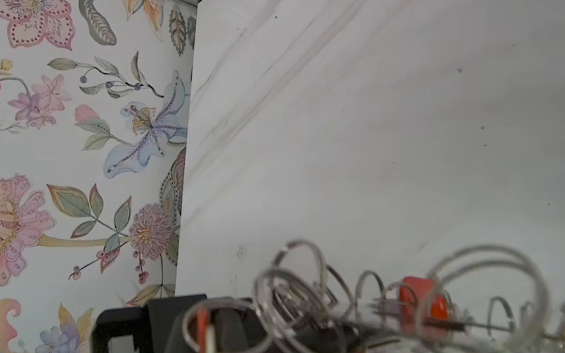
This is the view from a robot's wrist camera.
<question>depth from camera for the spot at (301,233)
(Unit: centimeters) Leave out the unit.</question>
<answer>52.3</answer>
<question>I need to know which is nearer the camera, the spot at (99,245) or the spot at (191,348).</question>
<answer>spot at (191,348)</answer>
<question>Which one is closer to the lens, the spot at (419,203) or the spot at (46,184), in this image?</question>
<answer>spot at (419,203)</answer>
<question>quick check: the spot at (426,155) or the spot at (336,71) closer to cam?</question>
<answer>spot at (426,155)</answer>
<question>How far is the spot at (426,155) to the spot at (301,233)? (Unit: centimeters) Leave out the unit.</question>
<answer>17.1</answer>
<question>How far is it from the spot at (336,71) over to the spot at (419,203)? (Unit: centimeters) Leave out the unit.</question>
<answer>17.1</answer>
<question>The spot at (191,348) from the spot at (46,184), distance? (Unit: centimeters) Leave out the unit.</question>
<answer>67.0</answer>
